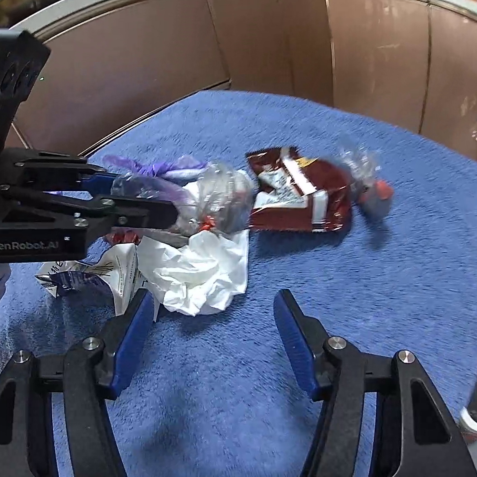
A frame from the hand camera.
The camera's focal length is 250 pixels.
Question: Tell me how wide the white tissue @ (198, 278) is. (Unit: millimetres) Return JSON.
Answer: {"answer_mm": 66}

Question: What's the camera depth reading for the red snack wrapper @ (302, 181) in millimetres? Return JSON.
Answer: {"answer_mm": 207}

